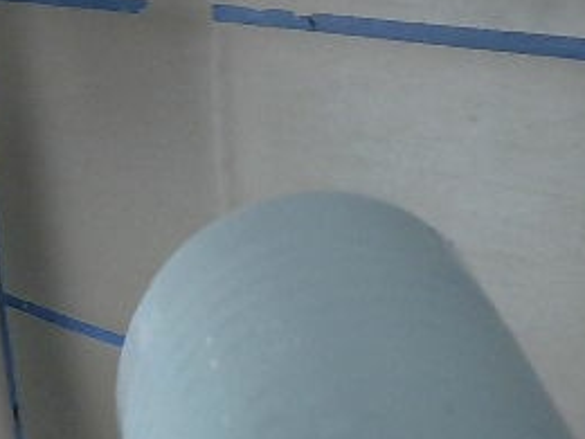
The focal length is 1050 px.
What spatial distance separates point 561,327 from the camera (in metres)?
0.524

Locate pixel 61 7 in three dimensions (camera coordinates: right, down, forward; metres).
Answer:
(-0.150, -0.138, 0.681)

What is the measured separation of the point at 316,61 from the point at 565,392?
21.8cm

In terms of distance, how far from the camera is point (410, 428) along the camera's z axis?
11.7 cm

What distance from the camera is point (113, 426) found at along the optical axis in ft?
2.551

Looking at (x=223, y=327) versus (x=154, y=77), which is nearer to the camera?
(x=223, y=327)

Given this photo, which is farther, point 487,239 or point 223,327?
point 487,239

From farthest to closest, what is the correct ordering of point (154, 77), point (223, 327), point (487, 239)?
1. point (154, 77)
2. point (487, 239)
3. point (223, 327)

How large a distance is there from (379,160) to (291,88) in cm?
6.6

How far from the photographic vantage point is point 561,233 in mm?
509

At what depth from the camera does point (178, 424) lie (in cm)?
13.9

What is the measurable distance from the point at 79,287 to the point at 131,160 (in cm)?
12.2

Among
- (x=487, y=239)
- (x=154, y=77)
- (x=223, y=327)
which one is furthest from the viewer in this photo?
(x=154, y=77)

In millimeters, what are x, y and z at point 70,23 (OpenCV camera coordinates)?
(-144, -127, 679)

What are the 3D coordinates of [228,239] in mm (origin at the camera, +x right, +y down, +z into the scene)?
(-10, 3, 159)

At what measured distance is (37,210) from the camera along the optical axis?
2.487ft

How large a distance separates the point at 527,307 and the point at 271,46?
20.0 cm

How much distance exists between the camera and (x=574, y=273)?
0.510 meters

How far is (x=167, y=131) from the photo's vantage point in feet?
2.146

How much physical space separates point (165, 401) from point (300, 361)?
25mm

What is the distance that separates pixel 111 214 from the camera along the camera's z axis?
710mm
